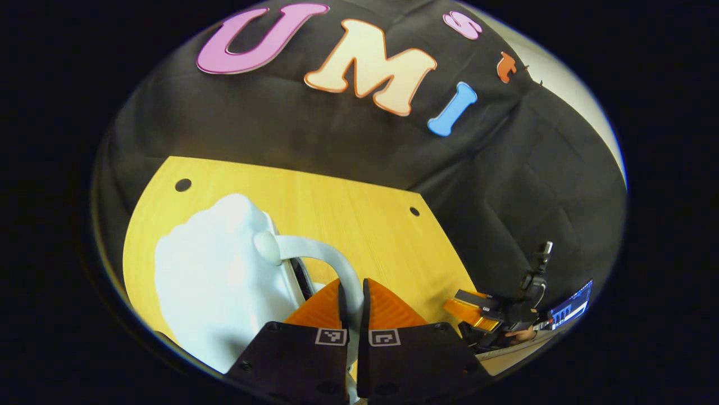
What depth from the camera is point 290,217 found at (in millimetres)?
450

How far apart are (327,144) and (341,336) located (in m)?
0.590

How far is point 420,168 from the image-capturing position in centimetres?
77.6

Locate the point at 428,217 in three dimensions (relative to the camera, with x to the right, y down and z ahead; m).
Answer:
(0.312, 0.062, 0.759)

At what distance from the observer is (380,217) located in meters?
0.611

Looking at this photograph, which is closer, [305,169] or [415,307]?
[415,307]

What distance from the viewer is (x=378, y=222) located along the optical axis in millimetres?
590

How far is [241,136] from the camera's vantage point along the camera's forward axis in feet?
1.407

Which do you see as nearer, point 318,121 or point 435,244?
point 318,121

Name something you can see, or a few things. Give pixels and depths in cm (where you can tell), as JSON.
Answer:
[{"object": "table", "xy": [359, 225], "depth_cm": 54.3}, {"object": "suitcase", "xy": [219, 281]}]

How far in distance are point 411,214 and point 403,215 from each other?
54 mm

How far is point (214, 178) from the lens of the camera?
1.337 feet

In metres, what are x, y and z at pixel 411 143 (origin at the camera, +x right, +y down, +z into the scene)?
(0.205, -0.274, 0.647)

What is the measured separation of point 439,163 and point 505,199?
443 mm

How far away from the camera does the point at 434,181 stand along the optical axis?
2.888 feet

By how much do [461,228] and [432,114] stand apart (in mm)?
768

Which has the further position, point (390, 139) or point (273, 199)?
point (390, 139)

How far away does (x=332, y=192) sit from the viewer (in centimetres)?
60.1
